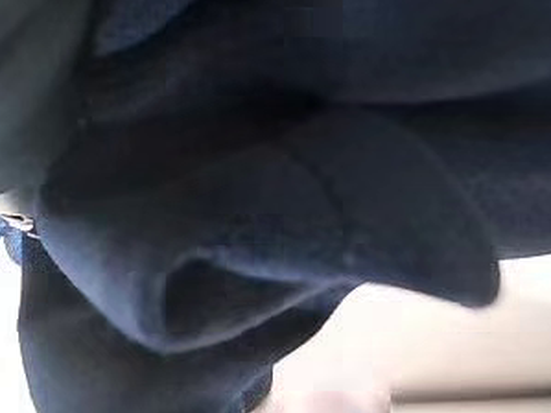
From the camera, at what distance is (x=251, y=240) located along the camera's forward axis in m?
0.069

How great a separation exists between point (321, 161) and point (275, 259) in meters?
0.014

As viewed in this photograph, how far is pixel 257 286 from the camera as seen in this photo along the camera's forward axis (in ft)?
0.252

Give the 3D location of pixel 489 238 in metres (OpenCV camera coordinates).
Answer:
(0.025, 0.004, 0.080)

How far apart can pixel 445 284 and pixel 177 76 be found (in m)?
0.042

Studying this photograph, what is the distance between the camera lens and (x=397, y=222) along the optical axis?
7.5 cm

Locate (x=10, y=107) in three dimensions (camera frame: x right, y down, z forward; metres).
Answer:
(-0.032, -0.012, 0.065)

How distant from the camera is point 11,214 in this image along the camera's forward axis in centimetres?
8.5

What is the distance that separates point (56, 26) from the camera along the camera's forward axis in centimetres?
6.5

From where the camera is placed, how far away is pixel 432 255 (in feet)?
0.248

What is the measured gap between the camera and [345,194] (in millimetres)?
74

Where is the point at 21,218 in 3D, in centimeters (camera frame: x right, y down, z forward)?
(-4.0, 0.2, 8.6)

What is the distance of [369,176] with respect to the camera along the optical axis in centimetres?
7.6

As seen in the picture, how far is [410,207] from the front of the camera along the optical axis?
7.6 cm
